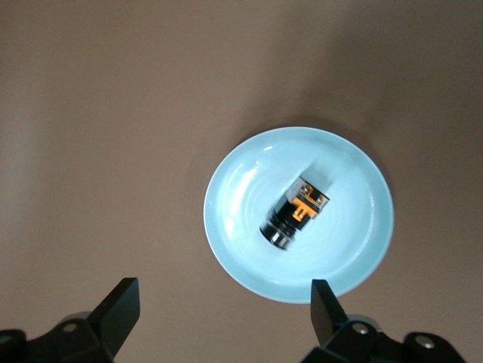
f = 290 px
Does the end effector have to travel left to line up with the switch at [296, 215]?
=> Nope
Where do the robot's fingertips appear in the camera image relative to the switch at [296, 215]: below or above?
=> Below
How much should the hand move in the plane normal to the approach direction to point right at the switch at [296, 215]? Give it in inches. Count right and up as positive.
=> (2.2, 1.1)
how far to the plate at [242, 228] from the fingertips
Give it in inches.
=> 5.8
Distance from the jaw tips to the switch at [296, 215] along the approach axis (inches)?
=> 3.9
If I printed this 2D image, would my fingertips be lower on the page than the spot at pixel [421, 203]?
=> Yep
